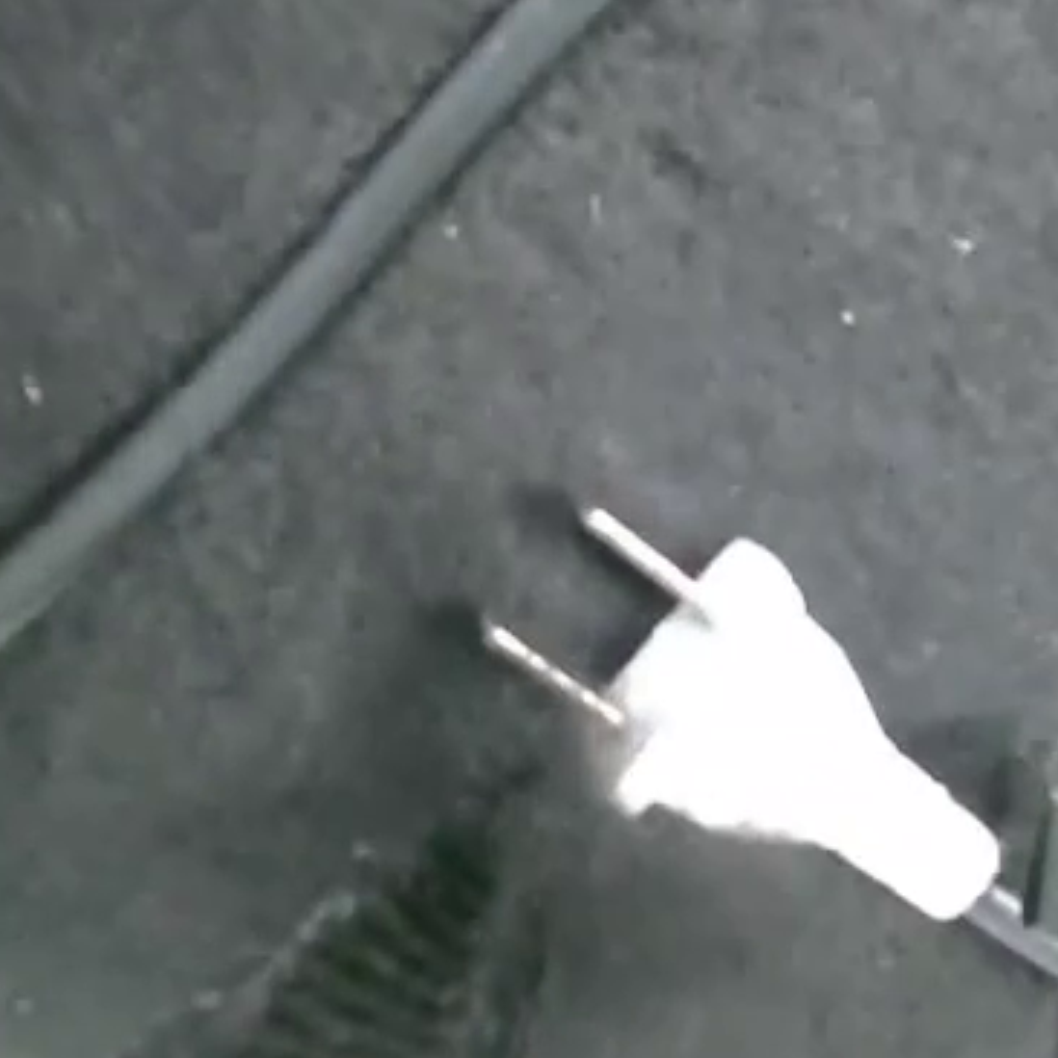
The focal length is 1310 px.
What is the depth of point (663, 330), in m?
0.104
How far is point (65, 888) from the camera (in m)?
0.119
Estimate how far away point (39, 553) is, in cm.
10.3
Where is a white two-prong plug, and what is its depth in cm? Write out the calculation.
Location: (758, 715)
Opposite edges: (663, 809), (847, 660)
Span in pixels = sqrt((847 - 663)^2 + (809 - 660)^2) = 237 px
Actual span: about 2.2 cm
Distance = focal length * actual span / span in pixels = 1310 * 2.2 / 237 = 12.2 cm
